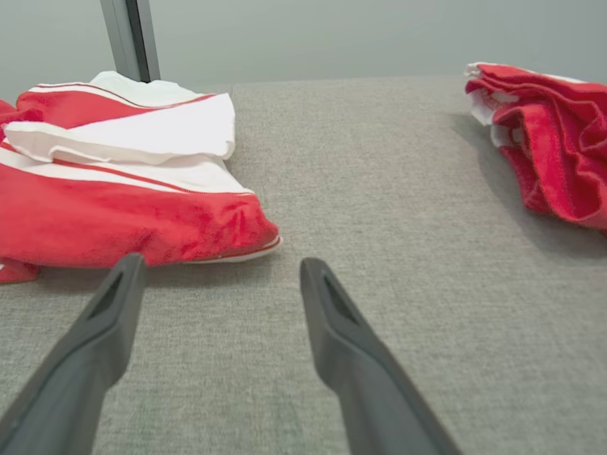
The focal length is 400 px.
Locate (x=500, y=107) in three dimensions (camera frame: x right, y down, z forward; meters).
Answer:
(0.117, -0.073, 0.267)

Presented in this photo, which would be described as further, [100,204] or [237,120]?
[237,120]

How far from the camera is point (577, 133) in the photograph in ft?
0.69

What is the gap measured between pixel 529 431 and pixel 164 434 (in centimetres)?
12.0

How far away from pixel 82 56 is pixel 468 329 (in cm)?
67.5

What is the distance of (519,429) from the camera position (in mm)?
140

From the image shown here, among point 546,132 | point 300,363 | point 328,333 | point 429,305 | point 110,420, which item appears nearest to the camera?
point 328,333

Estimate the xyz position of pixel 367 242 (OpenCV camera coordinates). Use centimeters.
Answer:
(2.9, 0.7, 19.8)

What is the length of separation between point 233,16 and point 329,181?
19.48 inches

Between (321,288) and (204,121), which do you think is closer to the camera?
(321,288)

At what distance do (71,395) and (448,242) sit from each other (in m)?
0.18

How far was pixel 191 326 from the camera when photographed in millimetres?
151

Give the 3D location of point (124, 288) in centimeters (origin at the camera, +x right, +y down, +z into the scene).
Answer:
(-4.1, 1.4, 8.4)

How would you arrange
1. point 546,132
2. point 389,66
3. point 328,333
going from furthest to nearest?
1. point 389,66
2. point 546,132
3. point 328,333

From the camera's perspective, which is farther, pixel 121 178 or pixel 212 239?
pixel 121 178

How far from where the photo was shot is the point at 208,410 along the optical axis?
12.9 cm

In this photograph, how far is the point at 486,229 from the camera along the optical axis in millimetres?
215

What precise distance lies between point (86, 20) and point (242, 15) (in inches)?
9.43

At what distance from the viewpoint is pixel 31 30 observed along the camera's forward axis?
1.810 feet

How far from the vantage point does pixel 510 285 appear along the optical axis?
0.615 feet

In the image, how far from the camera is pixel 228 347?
14.7 cm

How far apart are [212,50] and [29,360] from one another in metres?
0.61

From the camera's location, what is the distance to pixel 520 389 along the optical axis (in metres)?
0.15
